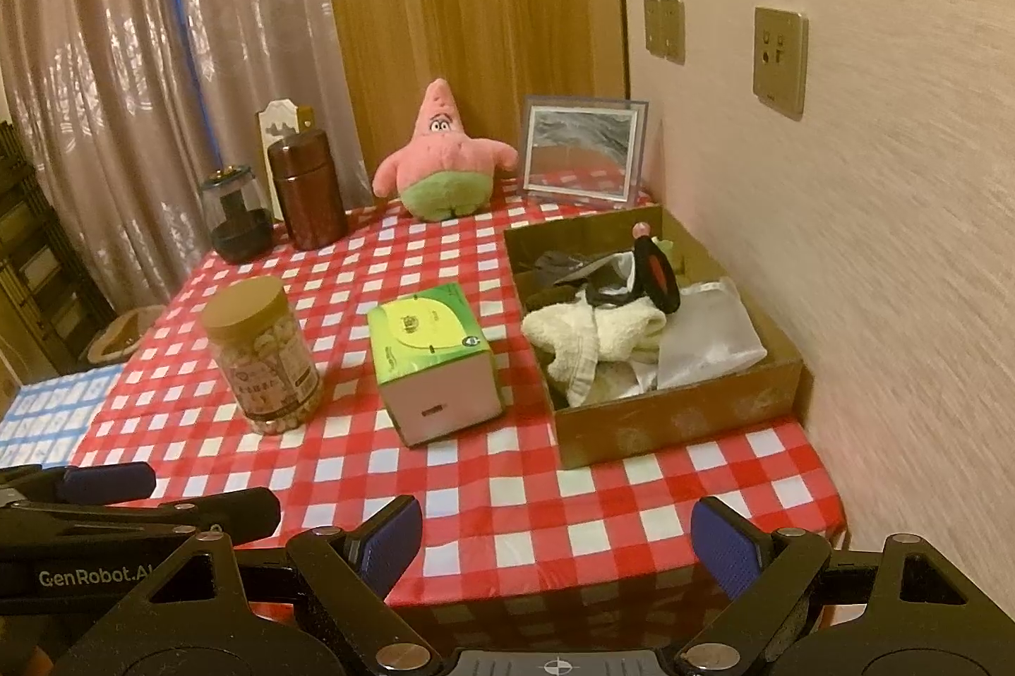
Q: Suppose another picture is butted against this photo's right edge. Is the nut jar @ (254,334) nearer that shared border than the opposite edge?
A: No
Q: If I flick the nut jar sideways toward whichever left-or-right border of the image is closest, does it go right or left?
A: Left
